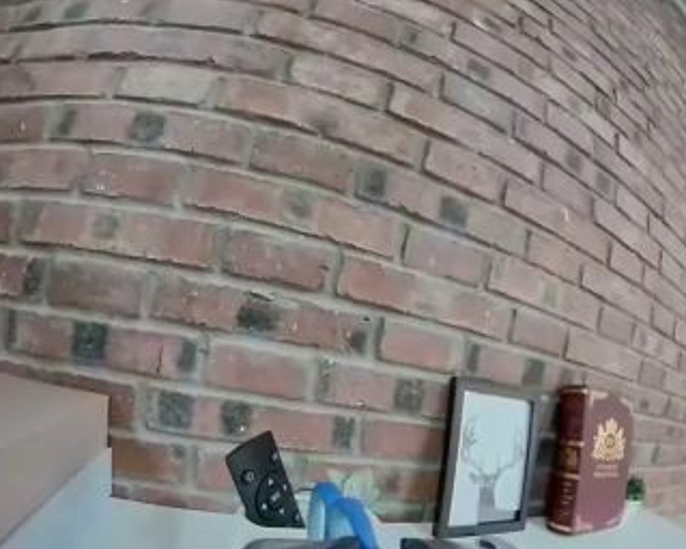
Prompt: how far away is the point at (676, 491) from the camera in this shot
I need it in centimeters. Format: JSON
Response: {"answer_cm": 48}

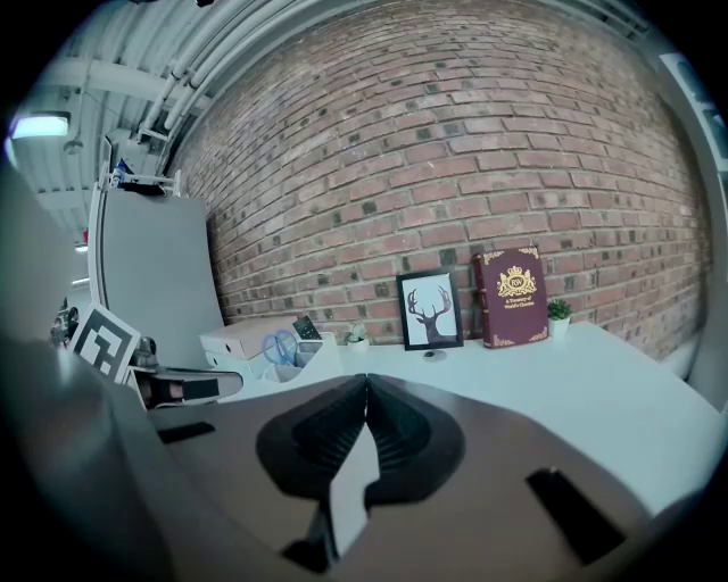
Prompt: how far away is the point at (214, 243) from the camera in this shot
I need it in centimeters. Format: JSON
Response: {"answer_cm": 75}

